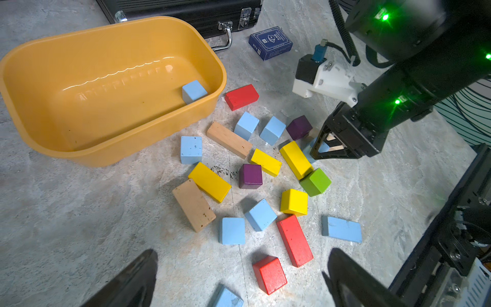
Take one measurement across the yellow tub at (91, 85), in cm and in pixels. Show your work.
True span ≈ 17.3 cm
Edges: (101, 27), (127, 155)
Span in pixels = √((127 - 101)² + (155 - 27)²) = 131 px
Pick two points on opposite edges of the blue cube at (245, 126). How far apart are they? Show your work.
True span ≈ 3.8 cm
Edges: (240, 136), (252, 115)
Span in pixels = √((252 - 240)² + (136 - 115)²) = 24 px
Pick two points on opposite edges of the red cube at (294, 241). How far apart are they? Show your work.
True span ≈ 3.2 cm
Edges: (285, 245), (305, 237)
Span in pixels = √((305 - 285)² + (245 - 237)²) = 22 px
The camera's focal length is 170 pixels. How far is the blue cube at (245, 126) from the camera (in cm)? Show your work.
Distance = focal length · true span / span in pixels = 170 · 3.8 / 24 = 26.9 cm
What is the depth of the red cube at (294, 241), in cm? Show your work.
Distance = focal length · true span / span in pixels = 170 · 3.2 / 22 = 24.7 cm
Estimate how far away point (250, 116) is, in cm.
29.0
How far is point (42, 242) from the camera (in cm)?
19.5
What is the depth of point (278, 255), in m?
0.250
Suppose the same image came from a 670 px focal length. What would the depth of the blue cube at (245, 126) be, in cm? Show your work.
Distance = focal length · true span / span in pixels = 670 · 3.8 / 24 = 106.1 cm
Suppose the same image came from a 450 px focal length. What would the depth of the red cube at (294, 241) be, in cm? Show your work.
Distance = focal length · true span / span in pixels = 450 · 3.2 / 22 = 65.5 cm
